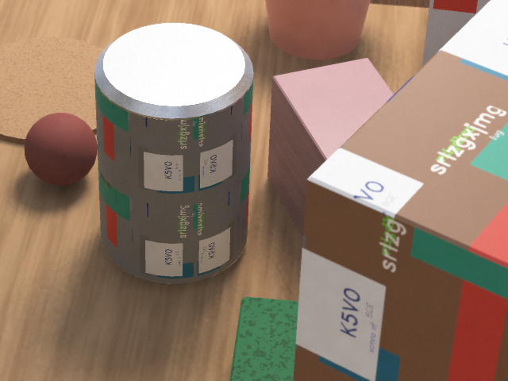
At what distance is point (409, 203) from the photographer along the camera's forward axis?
397 millimetres

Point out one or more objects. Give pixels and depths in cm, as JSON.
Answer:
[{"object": "can", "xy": [174, 152], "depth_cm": 74.3}]

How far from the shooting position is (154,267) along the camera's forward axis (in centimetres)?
79.0

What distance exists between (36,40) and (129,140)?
0.742 feet

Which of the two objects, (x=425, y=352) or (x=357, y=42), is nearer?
(x=425, y=352)

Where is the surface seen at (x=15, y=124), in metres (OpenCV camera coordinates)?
(-0.130, -0.036, 0.889)

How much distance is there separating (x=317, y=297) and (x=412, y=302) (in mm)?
30

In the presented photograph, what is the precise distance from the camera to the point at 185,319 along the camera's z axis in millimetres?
783

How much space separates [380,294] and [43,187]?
46.6 cm

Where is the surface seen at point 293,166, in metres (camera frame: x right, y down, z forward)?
(0.020, -0.012, 0.822)

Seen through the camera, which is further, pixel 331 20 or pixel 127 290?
pixel 331 20

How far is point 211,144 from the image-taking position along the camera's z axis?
74.6cm

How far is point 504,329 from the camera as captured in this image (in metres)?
0.39

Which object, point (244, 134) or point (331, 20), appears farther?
point (331, 20)

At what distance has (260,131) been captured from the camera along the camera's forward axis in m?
0.90

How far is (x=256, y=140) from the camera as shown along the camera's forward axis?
2.925ft

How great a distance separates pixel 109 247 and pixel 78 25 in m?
0.21

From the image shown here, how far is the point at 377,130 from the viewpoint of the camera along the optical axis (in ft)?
1.38
